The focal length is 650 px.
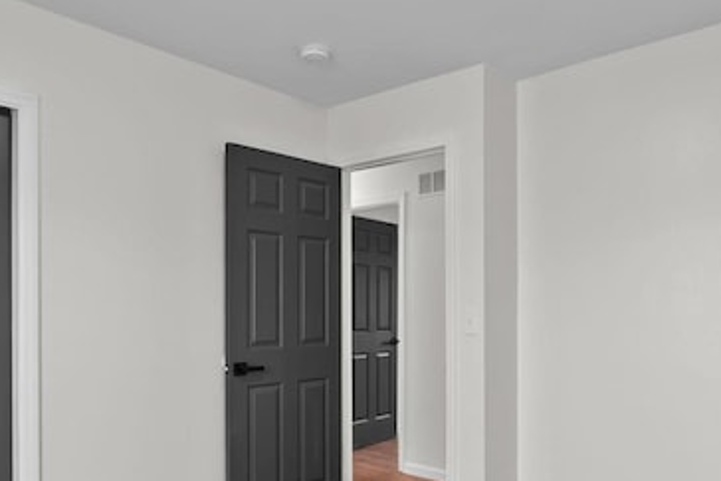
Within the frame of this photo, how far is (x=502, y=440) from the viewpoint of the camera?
3.18 m

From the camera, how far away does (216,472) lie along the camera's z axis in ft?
10.4

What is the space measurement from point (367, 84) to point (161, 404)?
1943mm

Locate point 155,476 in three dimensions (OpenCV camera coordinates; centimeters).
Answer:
(-96, 111, 293)

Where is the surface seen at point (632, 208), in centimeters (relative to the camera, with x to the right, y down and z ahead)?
(127, -14, 302)

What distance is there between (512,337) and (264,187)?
151 cm

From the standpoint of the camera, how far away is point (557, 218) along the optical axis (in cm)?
328

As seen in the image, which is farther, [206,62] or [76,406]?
[206,62]

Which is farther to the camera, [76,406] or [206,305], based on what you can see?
[206,305]

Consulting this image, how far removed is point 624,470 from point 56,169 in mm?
2859

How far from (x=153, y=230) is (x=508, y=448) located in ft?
6.76

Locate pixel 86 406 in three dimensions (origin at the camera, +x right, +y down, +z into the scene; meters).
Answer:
(-1.17, 0.72, 2.72)

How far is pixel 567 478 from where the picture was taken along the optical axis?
311 centimetres

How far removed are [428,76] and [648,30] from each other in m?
1.04

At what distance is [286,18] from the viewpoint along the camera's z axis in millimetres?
2799

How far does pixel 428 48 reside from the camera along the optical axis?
10.1ft

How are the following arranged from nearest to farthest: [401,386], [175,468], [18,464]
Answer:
1. [18,464]
2. [175,468]
3. [401,386]

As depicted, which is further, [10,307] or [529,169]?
[529,169]

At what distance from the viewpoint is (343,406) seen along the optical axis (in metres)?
3.75

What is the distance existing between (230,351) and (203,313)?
232 millimetres

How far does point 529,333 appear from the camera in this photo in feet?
10.9

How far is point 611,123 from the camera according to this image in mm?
3131

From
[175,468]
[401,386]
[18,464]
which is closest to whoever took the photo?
[18,464]
